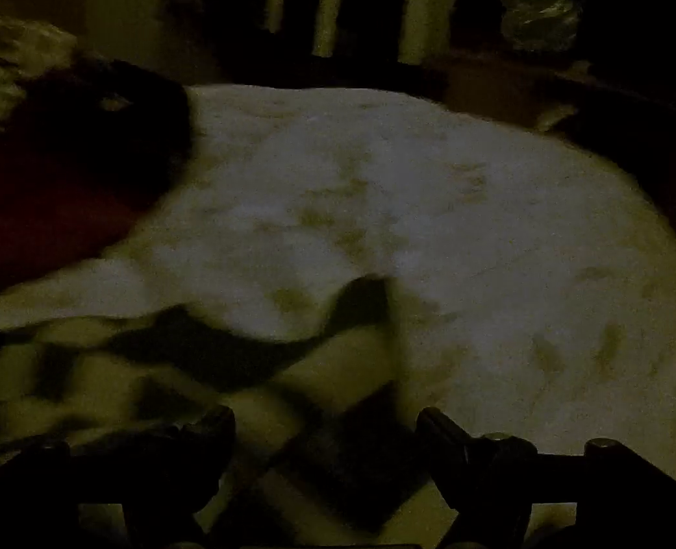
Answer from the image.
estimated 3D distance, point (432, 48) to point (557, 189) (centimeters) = 114.3
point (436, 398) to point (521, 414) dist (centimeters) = 5.1
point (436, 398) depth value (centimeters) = 27.1
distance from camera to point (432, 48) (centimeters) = 144.1
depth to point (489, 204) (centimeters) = 47.9
